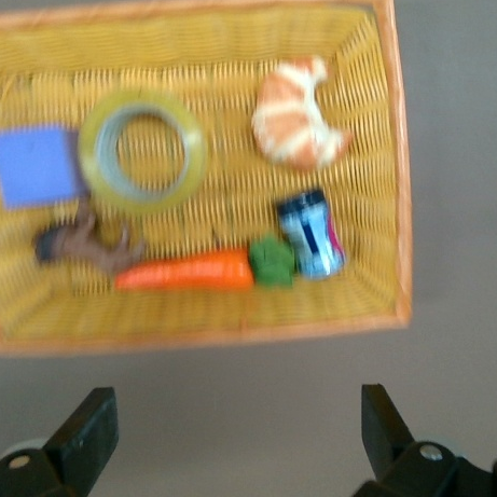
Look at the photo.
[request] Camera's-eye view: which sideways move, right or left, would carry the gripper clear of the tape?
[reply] Right.
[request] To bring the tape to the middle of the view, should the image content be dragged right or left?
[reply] Right.
